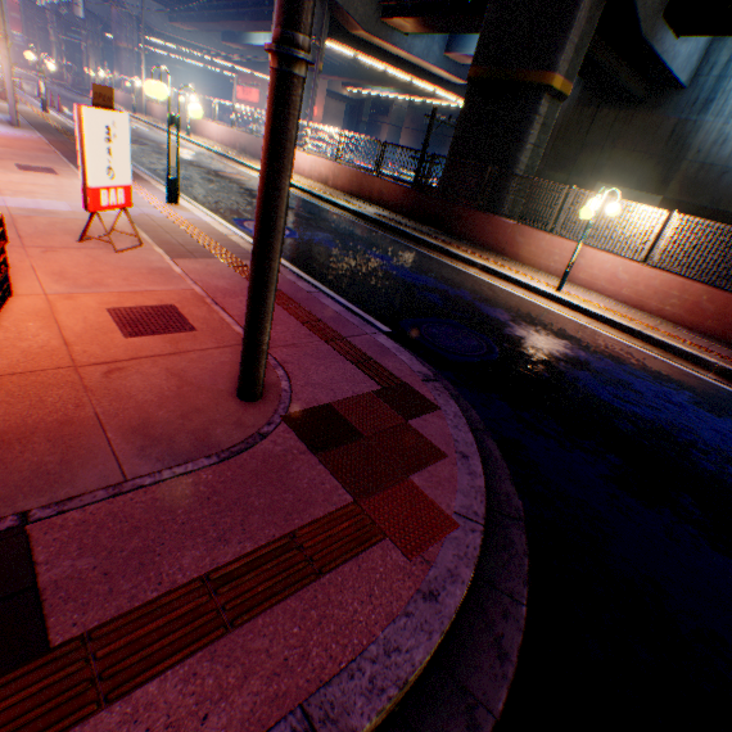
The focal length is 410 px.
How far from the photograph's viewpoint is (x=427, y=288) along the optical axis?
842 cm

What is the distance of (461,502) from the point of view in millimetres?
2931

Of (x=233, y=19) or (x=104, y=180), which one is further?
(x=233, y=19)

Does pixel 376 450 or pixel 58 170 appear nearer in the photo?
pixel 376 450

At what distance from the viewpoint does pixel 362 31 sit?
2143cm

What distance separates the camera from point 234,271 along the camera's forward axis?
19.7 feet

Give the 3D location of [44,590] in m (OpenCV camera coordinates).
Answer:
(-1.44, 1.00, 1.83)

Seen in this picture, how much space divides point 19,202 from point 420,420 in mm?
7333

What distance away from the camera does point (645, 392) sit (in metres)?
6.20

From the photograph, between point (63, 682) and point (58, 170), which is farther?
point (58, 170)

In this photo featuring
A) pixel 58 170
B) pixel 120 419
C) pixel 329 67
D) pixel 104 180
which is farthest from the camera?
pixel 329 67

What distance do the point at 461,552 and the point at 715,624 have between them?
1879mm

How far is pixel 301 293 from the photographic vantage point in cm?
586

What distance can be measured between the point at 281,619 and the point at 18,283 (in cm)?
442

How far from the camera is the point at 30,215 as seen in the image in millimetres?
6111

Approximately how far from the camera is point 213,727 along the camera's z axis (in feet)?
5.12

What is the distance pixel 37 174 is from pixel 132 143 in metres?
11.7

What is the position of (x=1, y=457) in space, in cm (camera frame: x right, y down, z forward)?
(-212, 53, 237)

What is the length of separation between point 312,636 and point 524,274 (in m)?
10.9

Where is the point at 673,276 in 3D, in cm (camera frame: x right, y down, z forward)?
(713, -207, 959)

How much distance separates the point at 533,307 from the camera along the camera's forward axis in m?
9.06

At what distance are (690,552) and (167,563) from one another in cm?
388

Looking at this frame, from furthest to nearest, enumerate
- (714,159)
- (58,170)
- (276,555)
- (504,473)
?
(714,159) → (58,170) → (504,473) → (276,555)
